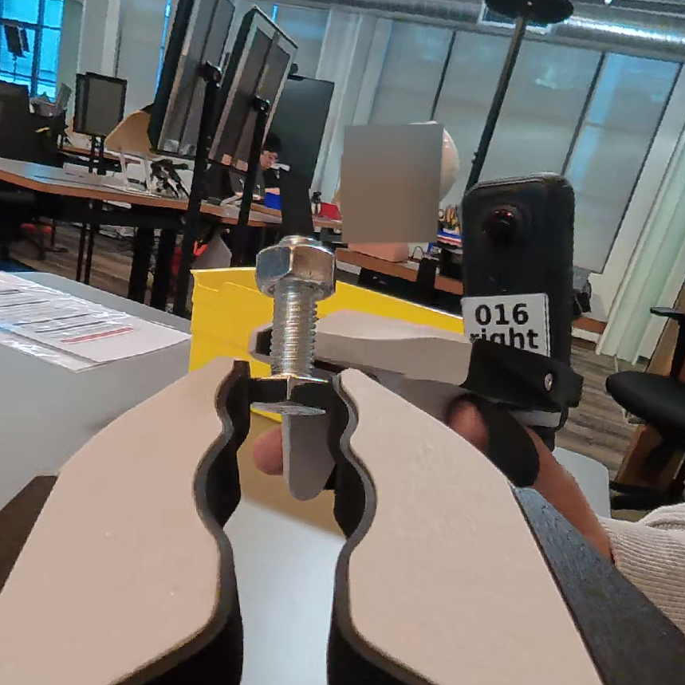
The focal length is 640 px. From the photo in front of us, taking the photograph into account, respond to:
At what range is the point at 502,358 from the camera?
7.88 inches

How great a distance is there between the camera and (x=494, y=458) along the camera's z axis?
0.198 metres

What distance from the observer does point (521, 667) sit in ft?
0.218

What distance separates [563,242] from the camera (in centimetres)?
27.9

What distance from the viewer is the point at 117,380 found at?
1.782 feet

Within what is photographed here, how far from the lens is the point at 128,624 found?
68mm

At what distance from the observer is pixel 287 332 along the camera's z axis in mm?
136
